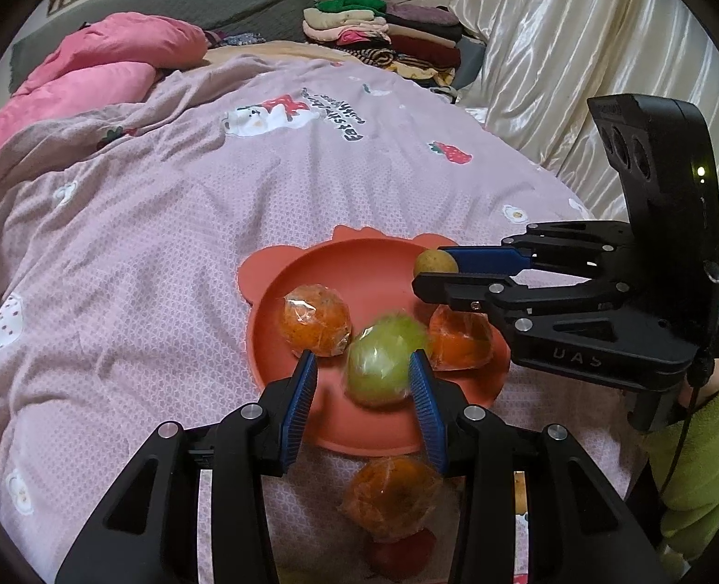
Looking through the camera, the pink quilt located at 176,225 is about 6.7in away.
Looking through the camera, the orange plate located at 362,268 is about 7.4in away.
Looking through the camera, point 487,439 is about 2.5in away.
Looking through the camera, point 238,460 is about 2.2in away.
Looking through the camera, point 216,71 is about 13.2in away.
